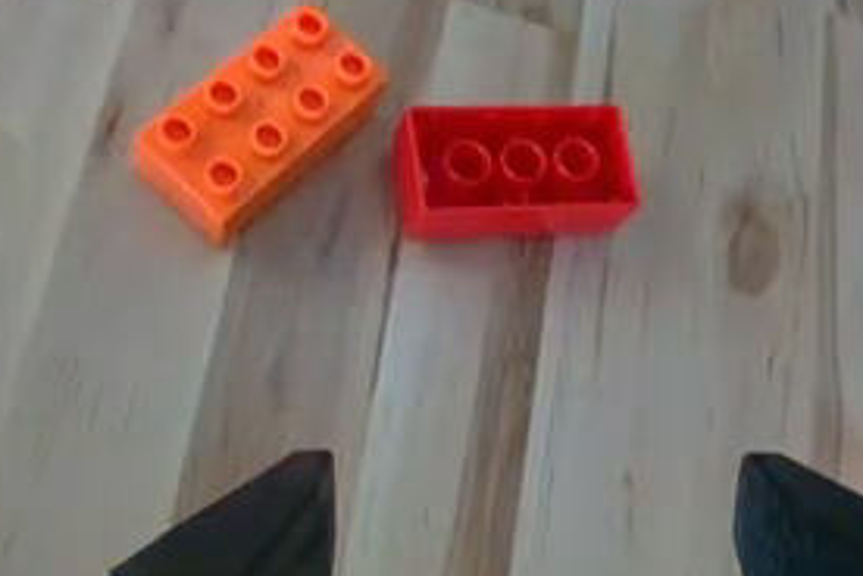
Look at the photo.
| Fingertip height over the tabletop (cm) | 16.1 |
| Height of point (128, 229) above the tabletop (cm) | 0.0 |
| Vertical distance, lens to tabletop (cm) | 26.5 |
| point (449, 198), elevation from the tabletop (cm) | 1.9 |
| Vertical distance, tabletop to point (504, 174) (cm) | 2.4 |
